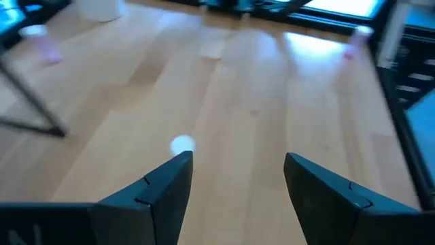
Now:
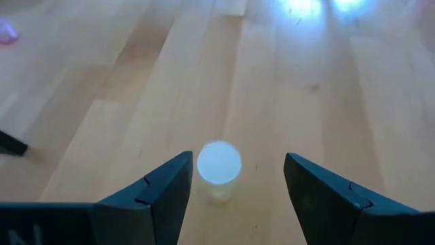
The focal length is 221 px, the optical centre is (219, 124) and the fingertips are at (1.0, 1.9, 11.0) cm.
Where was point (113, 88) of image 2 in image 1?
[123, 103]
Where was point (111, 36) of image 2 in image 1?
[124, 65]
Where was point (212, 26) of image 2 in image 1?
[195, 65]
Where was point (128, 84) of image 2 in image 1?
[134, 100]
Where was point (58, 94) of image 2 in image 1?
[85, 103]
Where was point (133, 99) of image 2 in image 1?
[136, 111]
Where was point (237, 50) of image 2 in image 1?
[210, 83]
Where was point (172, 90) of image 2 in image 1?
[162, 107]
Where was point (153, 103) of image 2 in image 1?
[149, 115]
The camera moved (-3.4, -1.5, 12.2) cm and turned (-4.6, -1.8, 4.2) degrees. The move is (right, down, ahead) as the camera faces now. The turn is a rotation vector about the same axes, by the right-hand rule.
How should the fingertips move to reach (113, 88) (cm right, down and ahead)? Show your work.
In image 1: (123, 103)
Lens distortion: small
Without the rotation = (123, 103) rotated by (4.6, 1.8, -4.2) degrees = (128, 92)
Shift in x = 128 - 113 = 15 px
Pixels from centre = 128 - 219 = -91 px
Depth = (focal length * move right - pixels from centre * move ahead) / shift = (221 * (-3.4) - (-91) * 12.2) / 15 = (-751.4 - (-1110.2)) / 15 = 358.8 / 15 = 23.9 cm
Right of the camera = (x - centre x) * depth / focal length = (113 - 219) * 23.9 / 221 = -11.5 cm
Down from the camera = (y - centre y) * depth / focal length = (88 - 124) * 23.9 / 221 = -3.9 cm
Offset = (right, down, depth) - fingertips = (-11.5, -3.9, 23.9) - (1.0, 1.9, 11.0) = (-12.5, -5.8, 12.9) cm
Between the fingers? no
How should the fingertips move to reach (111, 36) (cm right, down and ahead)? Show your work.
In image 1: (124, 65)
Lens distortion: small
Without the rotation = (124, 65) rotated by (4.6, 1.8, -4.2) degrees = (125, 54)
Shift in y = 54 - 36 = 18 px
Pixels from centre = 54 - 124 = -70 px
Depth = (focal length * move down - pixels from centre * move ahead) / shift = (221 * (-1.5) - (-70) * 12.2) / 18 = (-331.5 - (-854)) / 18 = 522.5 / 18 = 29.0 cm
Right of the camera: about -14.4 cm
Down from the camera: about -11.7 cm
Offset = (right, down, depth) - fingertips = (-14.4, -11.7, 29.0) - (1.0, 1.9, 11.0) = (-15.4, -13.6, 18.0) cm
Between the fingers? no
